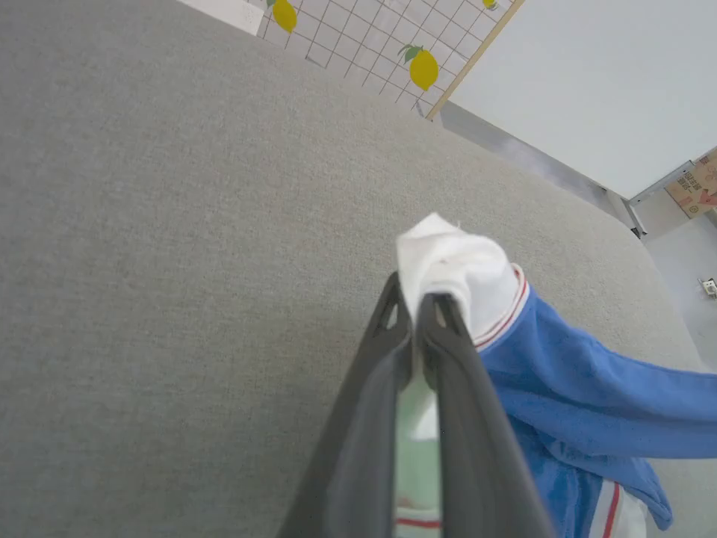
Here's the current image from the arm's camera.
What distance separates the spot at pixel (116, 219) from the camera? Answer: around 21.6 centimeters
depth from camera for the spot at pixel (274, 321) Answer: around 22.9 centimeters
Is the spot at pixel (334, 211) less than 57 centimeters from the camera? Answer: yes
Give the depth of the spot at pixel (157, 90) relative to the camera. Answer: around 26.9 centimeters
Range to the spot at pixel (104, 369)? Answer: around 18.6 centimeters
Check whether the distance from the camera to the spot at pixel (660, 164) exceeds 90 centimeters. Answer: yes
